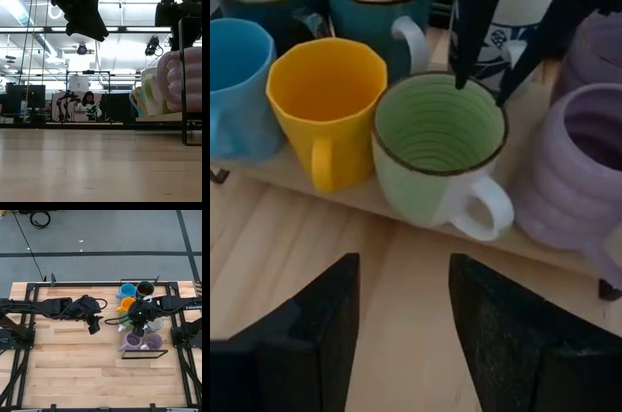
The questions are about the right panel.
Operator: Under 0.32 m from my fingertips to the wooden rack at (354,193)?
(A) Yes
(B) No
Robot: A
